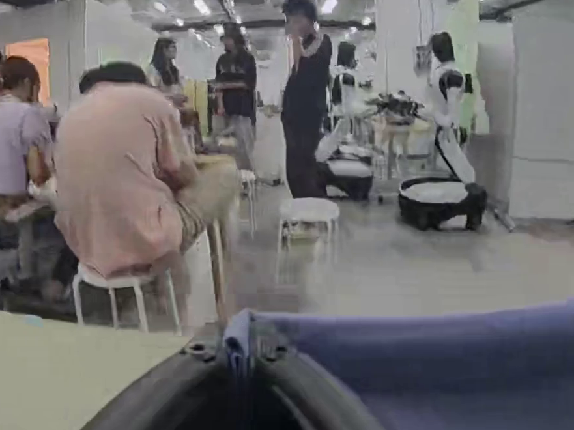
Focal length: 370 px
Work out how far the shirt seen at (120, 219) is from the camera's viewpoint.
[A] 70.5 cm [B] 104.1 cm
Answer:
B
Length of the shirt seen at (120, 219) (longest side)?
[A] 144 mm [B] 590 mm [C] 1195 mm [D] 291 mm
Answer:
B
